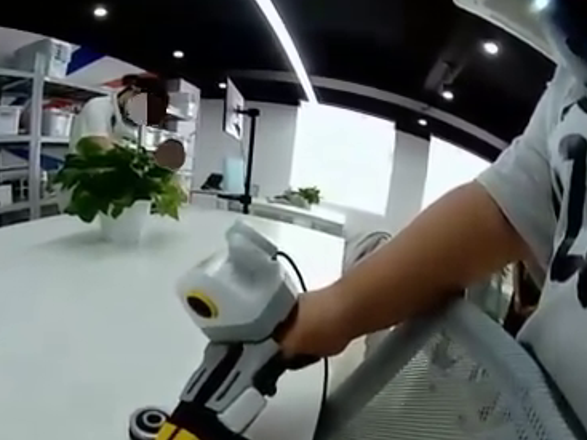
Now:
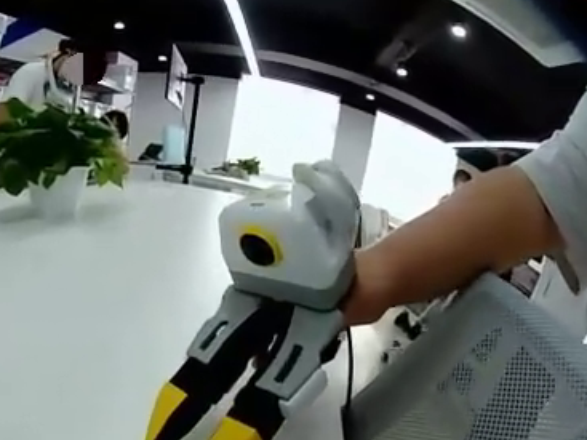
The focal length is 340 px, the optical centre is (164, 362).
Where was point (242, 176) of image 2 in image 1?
[303, 205]
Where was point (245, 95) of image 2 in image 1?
[304, 122]
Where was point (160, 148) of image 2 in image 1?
[221, 177]
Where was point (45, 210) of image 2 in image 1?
[112, 236]
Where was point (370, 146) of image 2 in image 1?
[426, 172]
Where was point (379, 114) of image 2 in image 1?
[433, 139]
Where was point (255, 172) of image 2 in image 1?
[315, 200]
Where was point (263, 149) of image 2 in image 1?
[323, 178]
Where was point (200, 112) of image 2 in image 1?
[259, 143]
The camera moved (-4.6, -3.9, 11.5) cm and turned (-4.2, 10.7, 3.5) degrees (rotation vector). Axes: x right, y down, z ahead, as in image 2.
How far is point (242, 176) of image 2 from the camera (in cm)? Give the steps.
Same point in image 1: (303, 205)
Lens distortion: too large to triangulate
Depth by eye ~ 341.4 cm
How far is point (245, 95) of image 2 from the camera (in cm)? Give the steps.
Same point in image 1: (304, 122)
Lens distortion: too large to triangulate
Depth by eye ~ 391.1 cm
